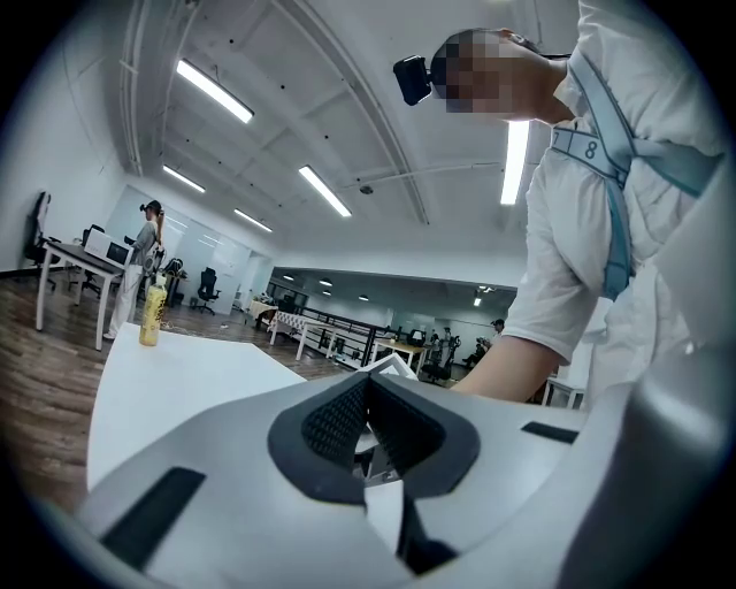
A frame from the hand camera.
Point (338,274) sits 5.21 metres from the camera.
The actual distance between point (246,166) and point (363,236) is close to 3.10 metres.
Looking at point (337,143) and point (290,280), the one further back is point (290,280).
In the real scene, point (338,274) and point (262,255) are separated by 2.47 metres, point to point.
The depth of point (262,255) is 4.84 metres.
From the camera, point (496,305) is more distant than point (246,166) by 1.55 metres.
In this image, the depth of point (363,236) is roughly 3.95 metres.
